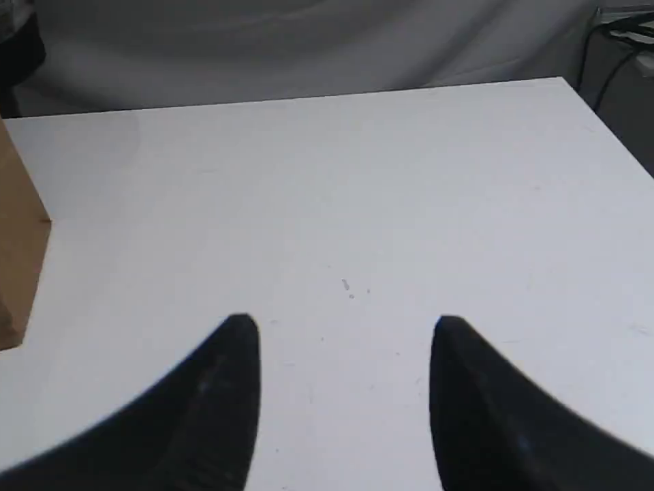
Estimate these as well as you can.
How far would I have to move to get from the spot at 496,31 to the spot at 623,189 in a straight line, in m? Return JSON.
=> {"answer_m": 0.770}
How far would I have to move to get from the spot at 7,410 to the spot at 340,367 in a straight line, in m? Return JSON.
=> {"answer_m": 0.185}
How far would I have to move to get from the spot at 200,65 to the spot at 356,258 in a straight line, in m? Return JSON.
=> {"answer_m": 0.746}
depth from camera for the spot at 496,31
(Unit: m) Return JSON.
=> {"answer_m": 1.159}
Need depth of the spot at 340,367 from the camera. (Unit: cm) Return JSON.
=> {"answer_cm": 36.2}
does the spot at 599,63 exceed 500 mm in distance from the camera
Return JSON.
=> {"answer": true}
